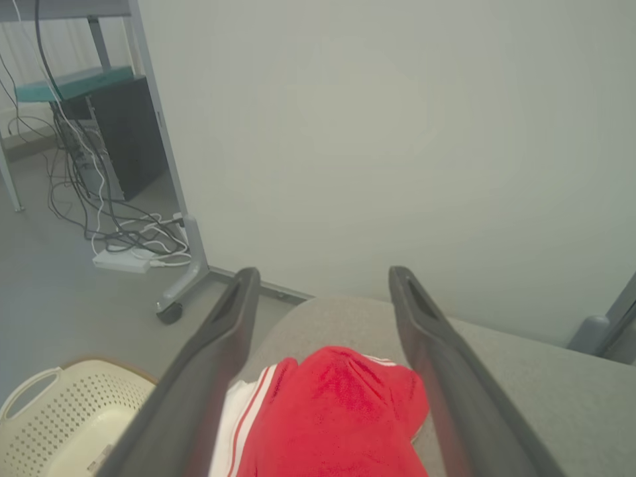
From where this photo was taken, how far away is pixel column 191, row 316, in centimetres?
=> Looks like 89.1 centimetres.
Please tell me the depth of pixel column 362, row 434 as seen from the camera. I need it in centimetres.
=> 23.4 centimetres or so.
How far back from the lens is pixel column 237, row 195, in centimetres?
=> Somewhere near 77.7 centimetres.
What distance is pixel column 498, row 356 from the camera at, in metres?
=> Pixel column 498, row 356 sits about 0.353 metres away.
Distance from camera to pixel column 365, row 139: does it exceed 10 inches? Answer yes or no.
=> Yes.
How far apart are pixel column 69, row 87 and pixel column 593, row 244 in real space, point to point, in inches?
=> About 59.0 inches apart.
